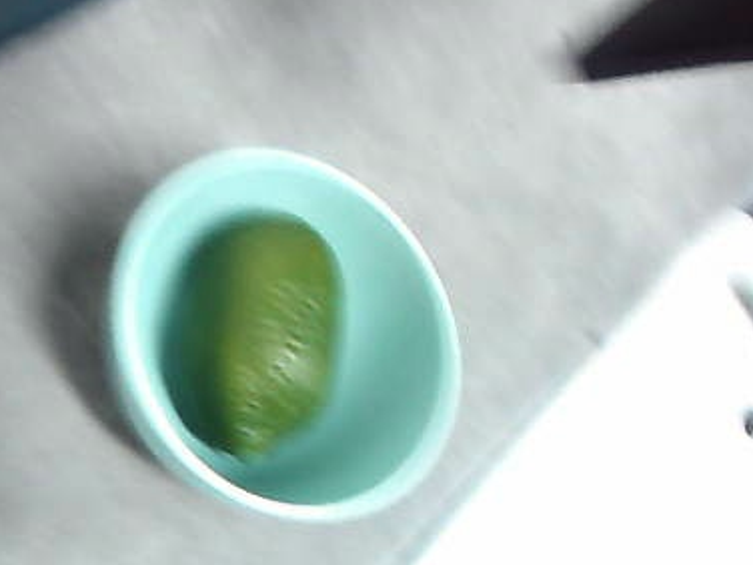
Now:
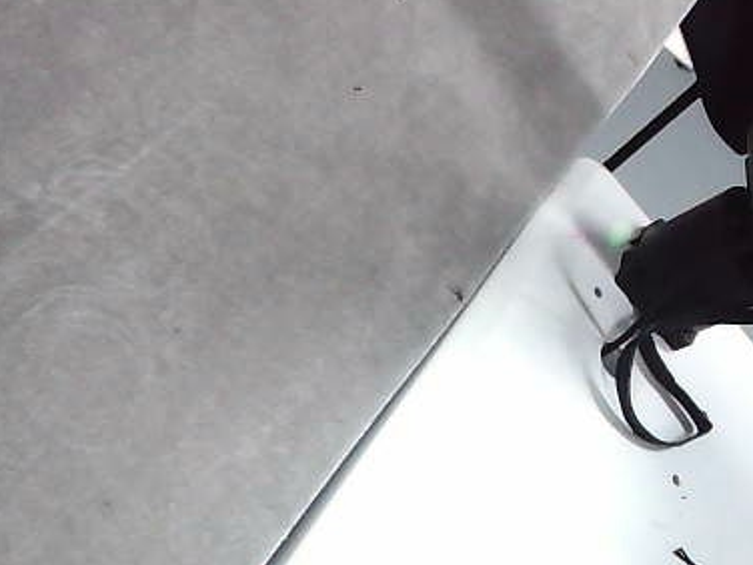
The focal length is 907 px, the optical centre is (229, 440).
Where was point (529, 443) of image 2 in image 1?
[652, 498]
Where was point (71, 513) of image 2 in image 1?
[193, 521]
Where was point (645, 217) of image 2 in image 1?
out of view
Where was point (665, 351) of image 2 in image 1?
out of view
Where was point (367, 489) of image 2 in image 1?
[482, 528]
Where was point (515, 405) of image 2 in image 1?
[641, 458]
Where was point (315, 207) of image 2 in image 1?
[457, 239]
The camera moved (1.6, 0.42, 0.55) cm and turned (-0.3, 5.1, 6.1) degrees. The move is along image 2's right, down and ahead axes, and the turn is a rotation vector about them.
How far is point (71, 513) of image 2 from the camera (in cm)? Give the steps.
Match in image 1: (193, 521)
Lens distortion: small
Without the rotation = (193, 521) rotated by (0.3, -5.1, -6.1) degrees = (120, 524)
Shift in x = 120 - 71 = 49 px
Pixels from centre = 120 - 229 = -109 px
Depth = (focal length * move right - pixels from centre * move ahead) / shift = (907 * 1.6 - (-109) * 0.55) / 49 = (1451.2 - (-59.95)) / 49 = 1511.15 / 49 = 30.8 cm
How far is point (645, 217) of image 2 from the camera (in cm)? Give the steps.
Match in image 1: out of view, so can't triangulate
Depth ~ 51.8 cm
